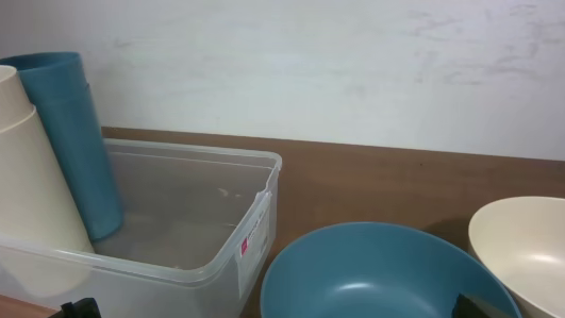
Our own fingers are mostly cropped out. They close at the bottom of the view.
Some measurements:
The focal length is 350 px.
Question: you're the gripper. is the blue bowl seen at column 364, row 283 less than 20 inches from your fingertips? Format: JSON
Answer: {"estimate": true}

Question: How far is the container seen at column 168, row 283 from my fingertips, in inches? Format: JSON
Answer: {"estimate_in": 5.8}

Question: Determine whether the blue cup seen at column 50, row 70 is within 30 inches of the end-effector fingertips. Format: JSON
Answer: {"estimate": true}

